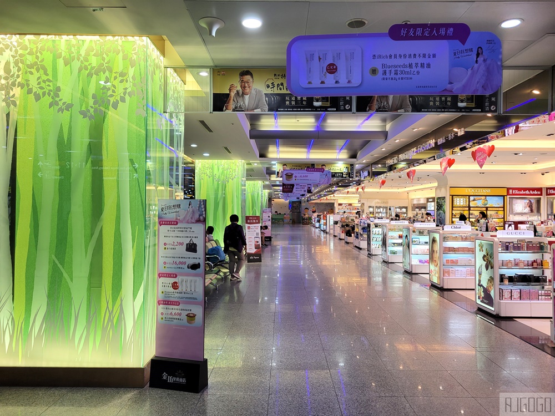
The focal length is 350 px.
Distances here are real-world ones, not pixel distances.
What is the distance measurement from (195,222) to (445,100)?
3353 mm

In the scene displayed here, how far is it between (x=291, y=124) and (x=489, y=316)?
22.7 ft

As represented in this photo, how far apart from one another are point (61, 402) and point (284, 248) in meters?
13.7

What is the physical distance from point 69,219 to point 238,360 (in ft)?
7.59

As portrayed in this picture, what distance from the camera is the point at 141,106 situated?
356 centimetres

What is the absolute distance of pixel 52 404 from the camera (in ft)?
10.1

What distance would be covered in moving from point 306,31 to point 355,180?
12.2m

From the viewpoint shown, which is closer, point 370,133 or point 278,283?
point 278,283

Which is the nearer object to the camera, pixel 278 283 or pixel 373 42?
pixel 373 42

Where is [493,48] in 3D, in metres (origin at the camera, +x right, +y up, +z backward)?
(1.88, 1.39, -3.07)

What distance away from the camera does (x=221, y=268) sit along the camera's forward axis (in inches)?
401

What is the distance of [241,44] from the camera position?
3.76 meters

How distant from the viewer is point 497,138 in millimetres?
6363

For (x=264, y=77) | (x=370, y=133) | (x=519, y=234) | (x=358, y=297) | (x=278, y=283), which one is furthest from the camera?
(x=370, y=133)

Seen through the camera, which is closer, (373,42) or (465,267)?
(373,42)

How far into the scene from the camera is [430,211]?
74.0 ft

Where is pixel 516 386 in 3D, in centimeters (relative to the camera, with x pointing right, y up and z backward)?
(225, -168, -332)

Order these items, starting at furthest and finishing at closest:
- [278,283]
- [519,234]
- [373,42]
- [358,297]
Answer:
[278,283], [358,297], [519,234], [373,42]

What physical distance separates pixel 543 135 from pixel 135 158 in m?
9.70

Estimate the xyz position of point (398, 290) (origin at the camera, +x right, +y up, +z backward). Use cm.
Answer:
(257, -176, -748)

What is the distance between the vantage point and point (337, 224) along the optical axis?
25.2 meters

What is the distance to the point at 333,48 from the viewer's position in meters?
2.88

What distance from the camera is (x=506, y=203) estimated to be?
16641 mm
